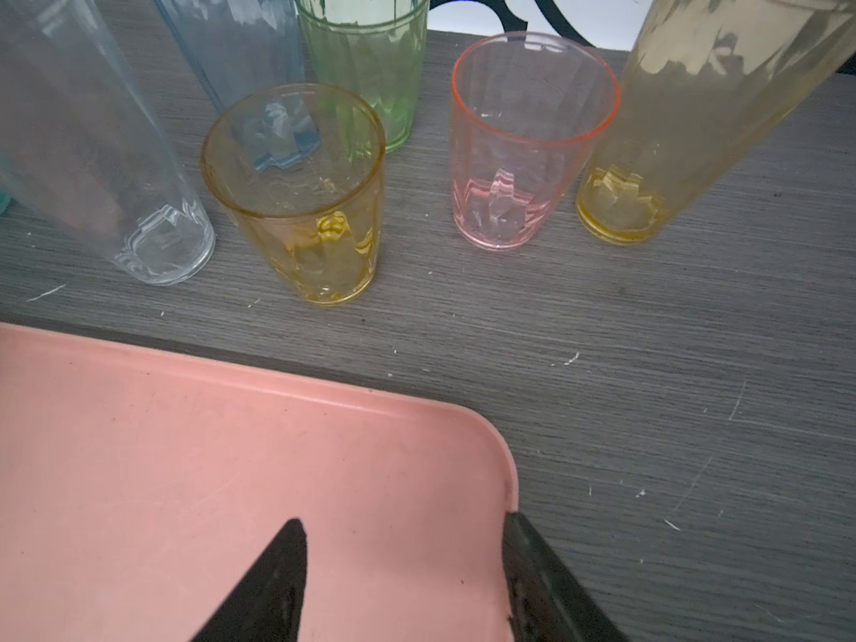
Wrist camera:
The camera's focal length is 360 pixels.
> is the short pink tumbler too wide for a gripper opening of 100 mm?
Nope
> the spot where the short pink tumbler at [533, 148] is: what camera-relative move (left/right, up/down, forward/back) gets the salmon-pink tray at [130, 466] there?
207 mm right, then 149 mm up, then 24 mm back
